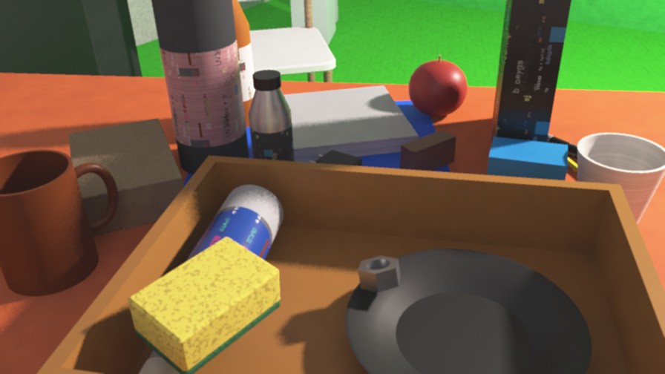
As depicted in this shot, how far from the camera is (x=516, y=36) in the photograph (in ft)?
2.021

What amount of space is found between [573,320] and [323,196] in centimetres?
25.8

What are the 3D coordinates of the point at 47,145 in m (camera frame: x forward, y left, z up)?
(0.829, 0.390, 0.058)

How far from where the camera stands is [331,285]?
55.4 centimetres

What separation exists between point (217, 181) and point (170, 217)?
0.344ft

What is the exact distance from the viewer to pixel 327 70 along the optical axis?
1884 millimetres

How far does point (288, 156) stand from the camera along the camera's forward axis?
0.671 metres

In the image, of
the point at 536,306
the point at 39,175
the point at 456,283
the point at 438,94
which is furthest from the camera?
the point at 438,94

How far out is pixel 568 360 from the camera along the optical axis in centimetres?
44.8

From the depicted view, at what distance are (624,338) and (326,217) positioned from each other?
0.955 ft

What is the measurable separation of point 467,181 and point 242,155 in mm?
304

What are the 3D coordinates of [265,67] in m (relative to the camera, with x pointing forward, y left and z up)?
(1.847, 0.205, 0.364)

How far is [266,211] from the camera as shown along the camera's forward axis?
57.3 centimetres

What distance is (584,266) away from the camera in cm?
56.8

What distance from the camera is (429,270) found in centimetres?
54.7

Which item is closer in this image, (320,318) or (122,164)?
(320,318)

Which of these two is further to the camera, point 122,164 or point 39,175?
point 122,164

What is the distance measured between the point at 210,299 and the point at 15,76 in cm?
85.8

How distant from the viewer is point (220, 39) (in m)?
0.668

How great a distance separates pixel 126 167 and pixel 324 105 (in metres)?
0.310

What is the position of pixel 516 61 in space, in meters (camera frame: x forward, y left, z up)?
(0.629, -0.191, 0.130)

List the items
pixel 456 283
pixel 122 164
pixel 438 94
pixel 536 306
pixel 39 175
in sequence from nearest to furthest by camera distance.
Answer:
pixel 536 306, pixel 456 283, pixel 39 175, pixel 122 164, pixel 438 94
